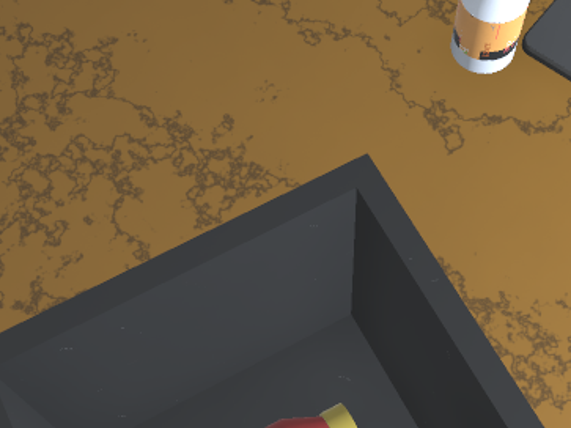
Assess if pixel (250, 230) is at a larger distance from the camera than pixel (354, 406). Return JSON.
=> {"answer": false}
Depth comparison between pixel (142, 266) and the bottle @ (493, 5): which is farther? Return JSON.
=> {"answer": "bottle @ (493, 5)"}
How far does the camera sit from pixel (60, 73) in cm? Return JSON.
=> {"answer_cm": 67.1}
Does pixel (390, 202) appear closer to the camera than pixel (438, 30) in this picture? Return JSON.
=> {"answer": true}
